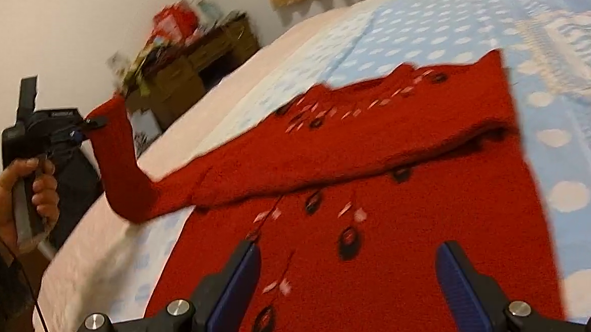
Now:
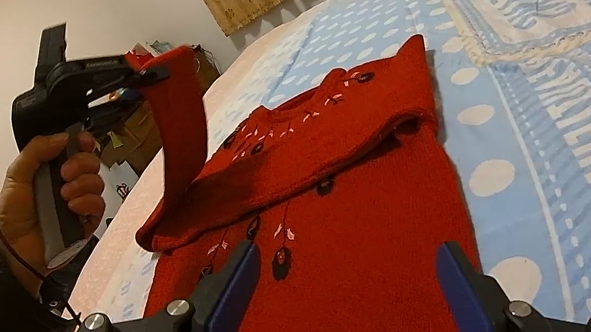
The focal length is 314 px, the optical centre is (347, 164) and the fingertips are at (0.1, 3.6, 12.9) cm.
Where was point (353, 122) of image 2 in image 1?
[428, 119]
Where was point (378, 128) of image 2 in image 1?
[462, 130]
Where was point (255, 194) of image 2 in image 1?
[314, 168]
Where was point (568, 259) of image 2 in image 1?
out of view
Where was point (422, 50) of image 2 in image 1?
[500, 65]
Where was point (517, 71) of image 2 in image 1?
[589, 105]
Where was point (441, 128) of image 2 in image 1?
[521, 142]
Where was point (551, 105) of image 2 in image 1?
out of view
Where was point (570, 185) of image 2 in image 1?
out of view
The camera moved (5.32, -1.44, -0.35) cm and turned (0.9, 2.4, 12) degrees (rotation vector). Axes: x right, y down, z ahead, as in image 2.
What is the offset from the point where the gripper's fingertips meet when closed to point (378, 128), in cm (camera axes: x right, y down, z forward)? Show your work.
In image 1: (462, 130)
Lens distortion: too large to triangulate
Depth ≈ 24.8 cm
Right of the camera = (x - centre x) · depth / focal length = (378 - 347) · 24.8 / 314 = 2.4 cm
Down from the camera = (y - centre y) · depth / focal length = (128 - 164) · 24.8 / 314 = -2.8 cm
From the fingertips = (right, down, depth) - fingertips = (2.4, -2.8, 24.8) - (0.1, 3.6, 12.9) = (2.3, -6.4, 11.9) cm
If I closed now, would that point be between the fingertips? no
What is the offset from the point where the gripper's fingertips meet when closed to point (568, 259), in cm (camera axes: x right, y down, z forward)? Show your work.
In image 1: out of view, so can't triangulate
Depth ≈ 11.4 cm
Right of the camera ≈ 10.3 cm
Down from the camera ≈ 4.4 cm
From the fingertips = (right, down, depth) - fingertips = (10.3, 4.4, 11.4) - (0.1, 3.6, 12.9) = (10.2, 0.8, -1.5) cm
If I closed now, would that point be between the fingertips? no
